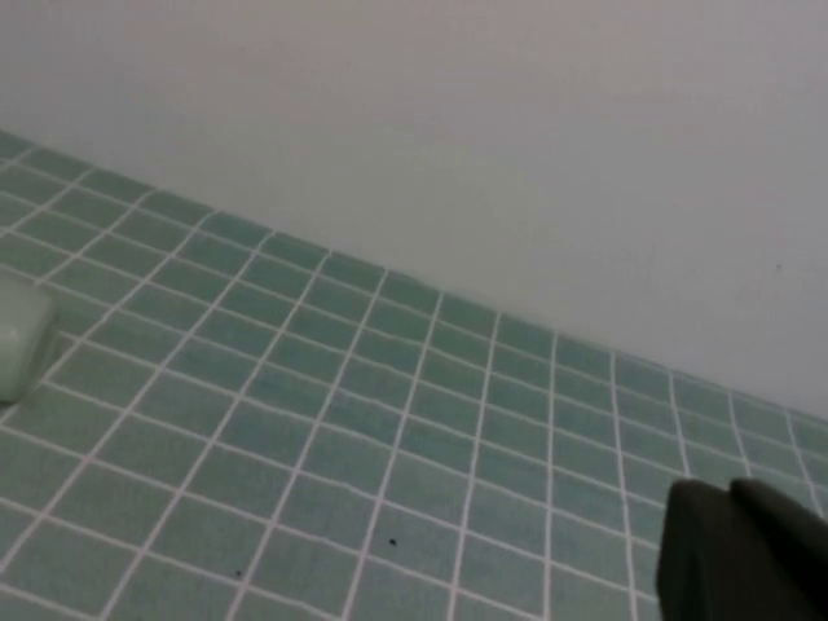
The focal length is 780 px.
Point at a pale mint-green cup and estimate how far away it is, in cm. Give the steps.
Position in the image: (27, 309)
Edge pixels: (28, 285), (28, 388)
Apparent size = 388 - 285 = 103 px
Actual size ~ 5.5 cm
Distance from the camera = focal length * actual size / apparent size = 780 * 5.5 / 103 = 41.7 cm
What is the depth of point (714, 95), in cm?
52.2
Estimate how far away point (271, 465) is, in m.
0.429
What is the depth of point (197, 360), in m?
0.481
